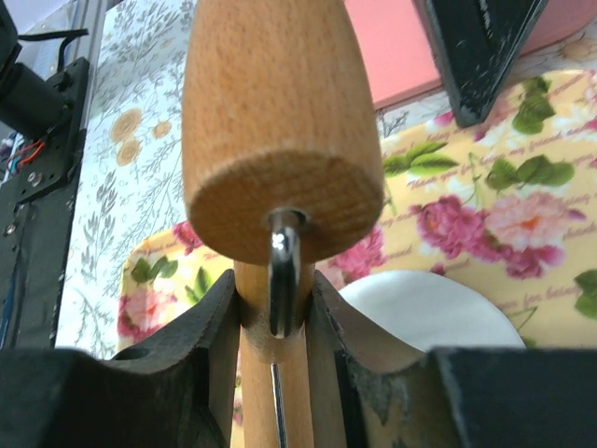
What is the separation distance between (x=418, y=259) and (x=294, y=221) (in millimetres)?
140

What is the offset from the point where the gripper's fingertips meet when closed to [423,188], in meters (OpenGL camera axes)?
(0.077, 0.039, -0.074)

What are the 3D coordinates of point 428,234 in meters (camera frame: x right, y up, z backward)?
(0.066, -0.006, -0.210)

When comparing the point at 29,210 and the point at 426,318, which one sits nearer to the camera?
the point at 426,318

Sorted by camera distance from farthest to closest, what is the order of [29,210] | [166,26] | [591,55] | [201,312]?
1. [166,26]
2. [29,210]
3. [591,55]
4. [201,312]

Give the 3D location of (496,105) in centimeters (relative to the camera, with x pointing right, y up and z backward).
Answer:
(10.9, 6.6, -22.9)

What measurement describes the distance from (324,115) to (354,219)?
22 mm

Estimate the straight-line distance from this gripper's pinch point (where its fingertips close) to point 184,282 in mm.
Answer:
131

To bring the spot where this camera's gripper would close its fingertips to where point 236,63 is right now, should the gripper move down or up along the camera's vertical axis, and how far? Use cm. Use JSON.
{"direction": "up", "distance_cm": 5.2}

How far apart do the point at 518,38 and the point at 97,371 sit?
0.733 feet

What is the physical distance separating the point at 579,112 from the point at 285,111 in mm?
201

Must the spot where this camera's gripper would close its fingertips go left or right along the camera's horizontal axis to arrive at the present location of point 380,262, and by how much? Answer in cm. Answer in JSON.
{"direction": "right", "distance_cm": 5.2}

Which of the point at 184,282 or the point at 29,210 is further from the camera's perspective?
the point at 29,210

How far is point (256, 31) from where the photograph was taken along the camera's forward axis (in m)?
0.083

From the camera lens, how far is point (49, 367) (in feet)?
0.104

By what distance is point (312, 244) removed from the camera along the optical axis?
8.9cm

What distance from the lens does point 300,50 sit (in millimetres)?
82

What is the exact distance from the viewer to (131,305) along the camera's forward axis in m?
0.263

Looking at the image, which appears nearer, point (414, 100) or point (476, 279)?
point (476, 279)

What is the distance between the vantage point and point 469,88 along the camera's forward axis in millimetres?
206

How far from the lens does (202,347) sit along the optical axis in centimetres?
7.7

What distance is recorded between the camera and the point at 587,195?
0.189m

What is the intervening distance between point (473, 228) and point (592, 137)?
0.072 meters

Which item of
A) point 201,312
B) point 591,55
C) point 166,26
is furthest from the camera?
point 166,26

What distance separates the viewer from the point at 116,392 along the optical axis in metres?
0.038

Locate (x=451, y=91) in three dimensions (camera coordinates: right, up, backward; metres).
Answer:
(0.077, 0.067, -0.209)

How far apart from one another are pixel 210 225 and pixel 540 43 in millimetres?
240
